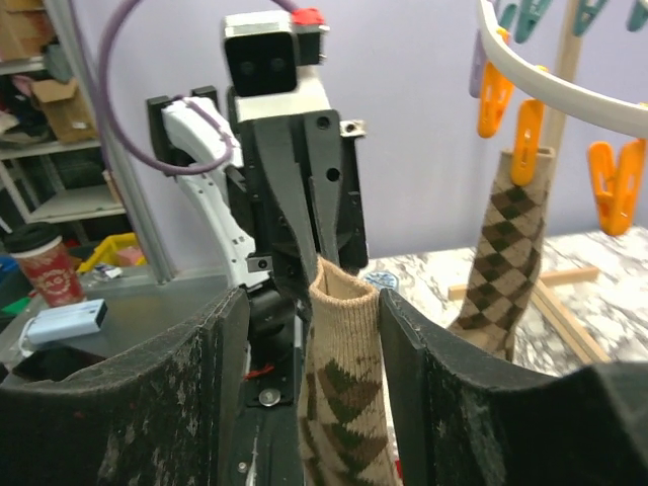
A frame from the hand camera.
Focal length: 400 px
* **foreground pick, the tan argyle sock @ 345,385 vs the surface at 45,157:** tan argyle sock @ 345,385
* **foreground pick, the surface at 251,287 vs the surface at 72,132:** surface at 251,287
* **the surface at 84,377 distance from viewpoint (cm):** 6.9
